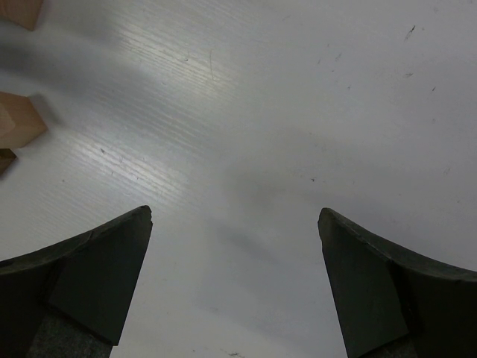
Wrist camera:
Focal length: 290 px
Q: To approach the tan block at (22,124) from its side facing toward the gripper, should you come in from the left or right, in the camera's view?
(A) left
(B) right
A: (B) right
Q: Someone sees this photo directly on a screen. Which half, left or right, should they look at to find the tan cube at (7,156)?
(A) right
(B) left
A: (B) left
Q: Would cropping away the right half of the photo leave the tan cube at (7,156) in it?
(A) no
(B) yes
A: (B) yes
